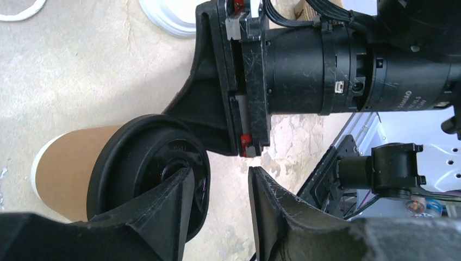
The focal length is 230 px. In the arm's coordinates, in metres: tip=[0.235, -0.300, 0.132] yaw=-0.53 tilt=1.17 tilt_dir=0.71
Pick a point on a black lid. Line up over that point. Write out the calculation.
Black lid: at (135, 157)
Going straight down, the gripper lands at: (204, 173)
Error right in the picture: about -0.052 m
Error up in the picture: about 0.006 m
Picture right, in the arm's axes = (cos(yaw), sin(yaw)) = (cos(-0.53), sin(-0.53)) = (0.863, -0.506)
Picture up, in the arm's axes = (-sin(yaw), cos(yaw)) = (0.506, 0.863)
Move = error right * picture right + error up * picture up = -0.052 * (0.863, -0.506) + 0.006 * (0.506, 0.863) = (-0.042, 0.031) m
Target = tip + move = (0.235, -0.300) + (-0.042, 0.031) = (0.193, -0.269) m
Distance to move = sqrt((-0.042)^2 + 0.031^2) = 0.052 m
Lined up before the move (within 0.02 m)? 0.052 >= 0.02, so no
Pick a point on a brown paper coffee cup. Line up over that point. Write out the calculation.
Brown paper coffee cup: at (71, 163)
Going straight down, the gripper lands at: (204, 173)
Error right in the picture: about -0.076 m
Error up in the picture: about 0.004 m
Picture right, in the arm's axes = (cos(yaw), sin(yaw)) = (cos(-0.53), sin(-0.53)) = (0.863, -0.506)
Picture up, in the arm's axes = (-sin(yaw), cos(yaw)) = (0.506, 0.863)
Move = error right * picture right + error up * picture up = -0.076 * (0.863, -0.506) + 0.004 * (0.506, 0.863) = (-0.064, 0.042) m
Target = tip + move = (0.235, -0.300) + (-0.064, 0.042) = (0.171, -0.258) m
Distance to move = sqrt((-0.064)^2 + 0.042^2) = 0.077 m
Lined up before the move (within 0.02 m)? 0.077 >= 0.02, so no
